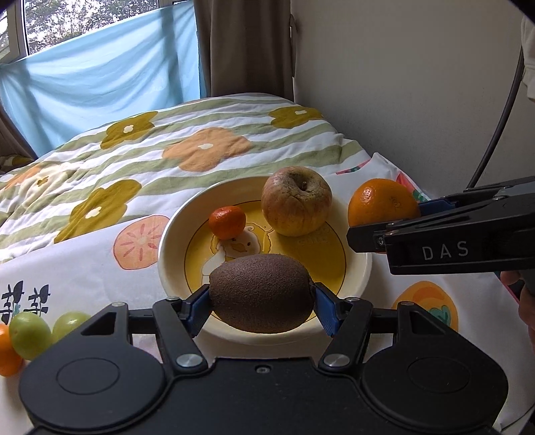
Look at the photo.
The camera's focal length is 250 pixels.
(1) Sliding a ruler held flat across the picture from its top edge downward, which of the brown kiwi at (262, 293) or the wrinkled apple at (296, 200) does the ruler reach first?
Solution: The wrinkled apple.
(2) Judging sizes from this photo as if everything were the same distance away, would you overestimate or underestimate the size of the wrinkled apple at (296, 200) relative to the brown kiwi at (262, 293)?
Solution: Underestimate.
